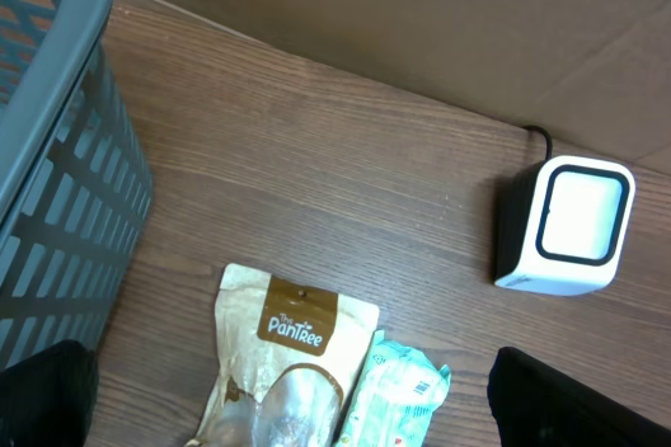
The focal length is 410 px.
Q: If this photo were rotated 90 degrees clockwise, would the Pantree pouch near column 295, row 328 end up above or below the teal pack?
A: Above
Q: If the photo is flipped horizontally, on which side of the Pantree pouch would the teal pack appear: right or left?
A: Left
